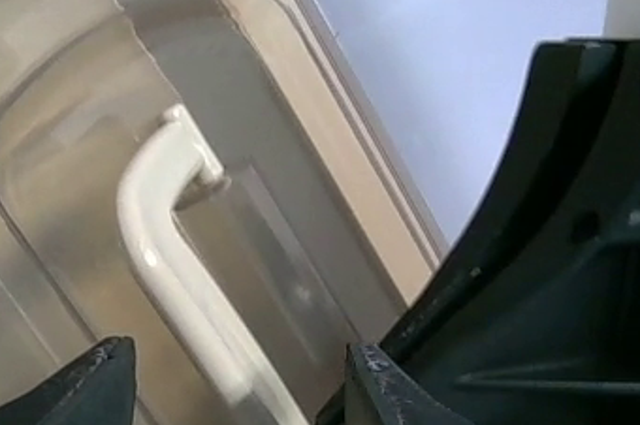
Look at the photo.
How much approach distance remains between the fingertips and the handle at pixel (174, 158)? 5.3 centimetres.
I need to center on the handle at pixel (174, 158). Shift left or right? Left.
